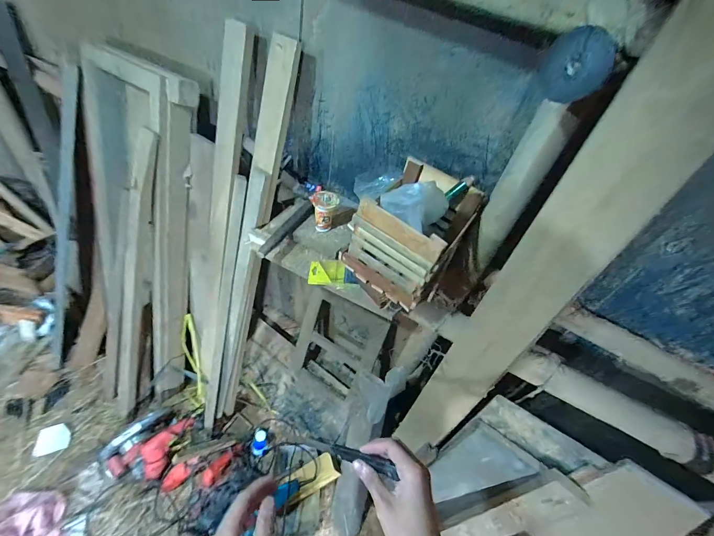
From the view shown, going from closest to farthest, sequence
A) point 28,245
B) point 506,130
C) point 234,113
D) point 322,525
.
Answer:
point 506,130, point 234,113, point 322,525, point 28,245

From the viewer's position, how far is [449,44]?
565 mm

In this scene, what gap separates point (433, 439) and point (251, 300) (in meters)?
0.713

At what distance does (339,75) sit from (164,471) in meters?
1.468

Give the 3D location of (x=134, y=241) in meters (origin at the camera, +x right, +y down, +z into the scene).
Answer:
(-0.696, -0.083, 0.937)

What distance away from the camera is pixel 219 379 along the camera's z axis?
3.744ft

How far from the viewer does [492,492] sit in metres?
0.774

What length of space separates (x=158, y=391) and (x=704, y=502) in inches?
67.74

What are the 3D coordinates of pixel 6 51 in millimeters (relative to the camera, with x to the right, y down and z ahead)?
(-1599, -987, 1367)

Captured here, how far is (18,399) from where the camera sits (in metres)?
1.341

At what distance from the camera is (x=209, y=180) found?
3.045 feet

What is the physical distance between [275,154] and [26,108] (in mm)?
1665

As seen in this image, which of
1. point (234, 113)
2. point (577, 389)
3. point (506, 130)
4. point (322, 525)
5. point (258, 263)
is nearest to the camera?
point (506, 130)

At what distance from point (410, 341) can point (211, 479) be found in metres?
0.926

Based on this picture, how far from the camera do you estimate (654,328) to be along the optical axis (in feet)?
2.240

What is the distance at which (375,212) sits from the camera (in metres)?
0.539

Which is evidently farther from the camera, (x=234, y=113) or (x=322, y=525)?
(x=322, y=525)

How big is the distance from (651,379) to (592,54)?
0.774 m

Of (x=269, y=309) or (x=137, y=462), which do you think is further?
(x=269, y=309)

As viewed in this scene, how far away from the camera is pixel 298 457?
1229 mm

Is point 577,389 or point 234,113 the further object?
point 234,113

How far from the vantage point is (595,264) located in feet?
1.460

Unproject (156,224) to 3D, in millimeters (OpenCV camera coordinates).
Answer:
(-637, -139, 951)
